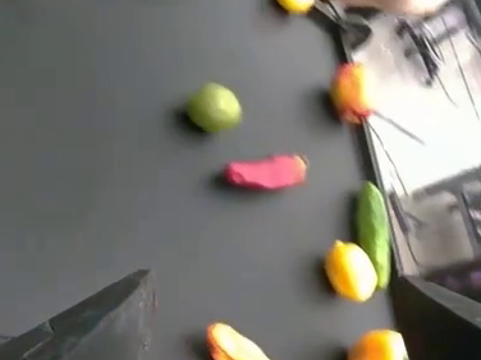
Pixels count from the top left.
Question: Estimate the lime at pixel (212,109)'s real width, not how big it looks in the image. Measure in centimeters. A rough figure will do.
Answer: Roughly 5 centimeters

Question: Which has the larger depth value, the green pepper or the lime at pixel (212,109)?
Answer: The green pepper

